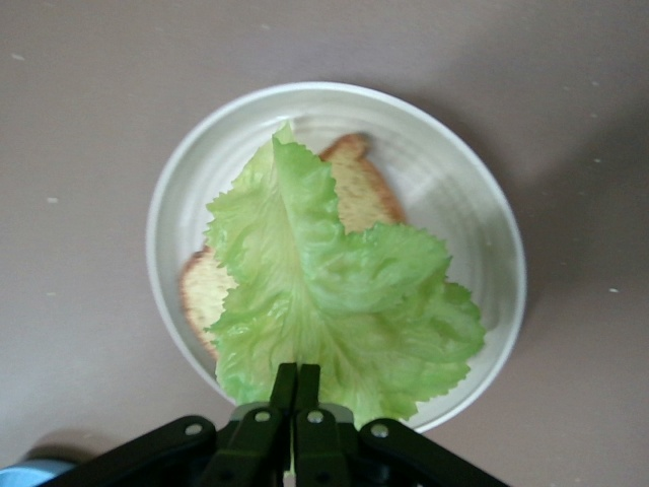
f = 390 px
Query: nearer the camera? the ruffled lettuce leaf located at 330,305 or the round beige plate located at 485,254
Result: the ruffled lettuce leaf
Query: How far away from the viewer does the spot at 331,215 sit in cm?
Result: 15.7 cm
Query: Find the distance between the spot at 465,176 and the camera. Give it in cm.
Result: 17.1 cm
Query: State how much farther from the camera the spot at 444,207 is than the spot at 280,211. Give it in cm.
Result: 2.4 cm
Query: For the spot at 375,51 and the spot at 106,226, which is farther from the camera?
Result: the spot at 106,226
Query: Depth reading at the spot at 448,112 in cm?
Result: 18.5 cm
